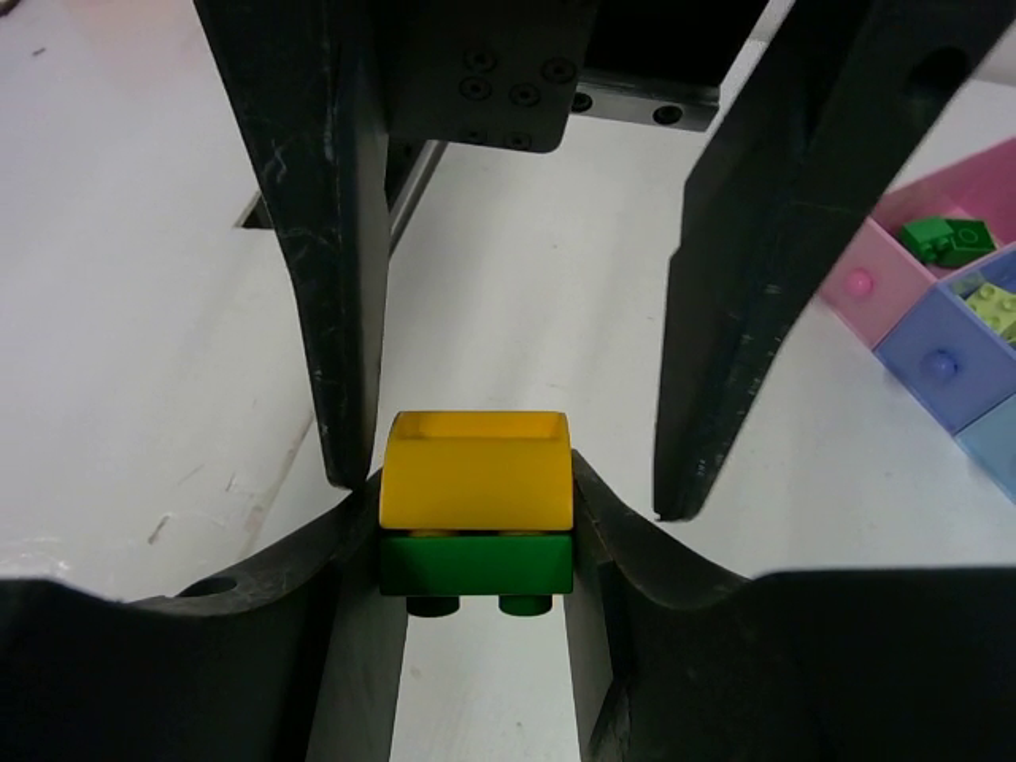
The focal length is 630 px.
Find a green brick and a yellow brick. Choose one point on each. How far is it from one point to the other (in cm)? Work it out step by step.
Green brick: pixel (461, 564), depth ≈ 10.4 cm
Yellow brick: pixel (481, 472), depth ≈ 10.6 cm
Gap across the image ≈ 1.5 cm
Depth gap = 10.6 - 10.4 = 0.2 cm
Straight-line distance = √(gap across the image² + depth gap²) = √(1.5² + 0.2²) = 1.5 cm
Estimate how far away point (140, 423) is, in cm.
40.4
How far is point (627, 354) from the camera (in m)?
0.435
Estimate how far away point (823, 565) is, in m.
0.364
